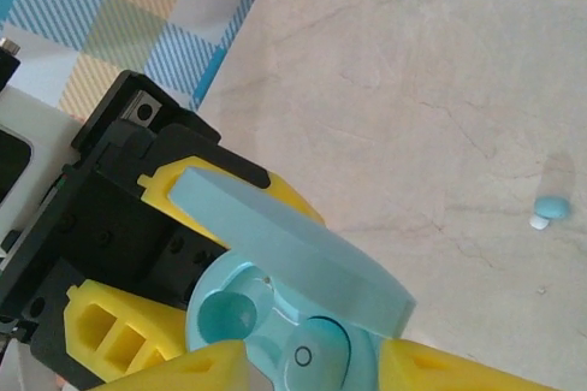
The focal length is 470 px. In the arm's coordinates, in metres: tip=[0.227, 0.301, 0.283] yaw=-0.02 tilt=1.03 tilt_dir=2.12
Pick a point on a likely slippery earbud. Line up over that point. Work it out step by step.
Likely slippery earbud: at (316, 351)
Where the gripper would land: (341, 363)
Gap right in the picture: about -0.004 m
Gap up in the picture: about 0.003 m
Picture right, in the arm's axes = (cos(yaw), sin(yaw)) = (cos(-0.02), sin(-0.02)) = (1.000, -0.020)
Picture up, in the arm's axes = (-sin(yaw), cos(yaw)) = (0.020, 1.000)
Move = gap right * picture right + gap up * picture up = -0.004 * (1.000, -0.020) + 0.003 * (0.020, 1.000) = (-0.004, 0.003) m
Goal = tip + move = (0.227, 0.301) + (-0.004, 0.003) = (0.223, 0.304) m
Length of the move = sqrt((-0.004)^2 + 0.003^2) = 0.005 m
Lined up before the move (within 0.02 m)? 0.005 < 0.02, so yes
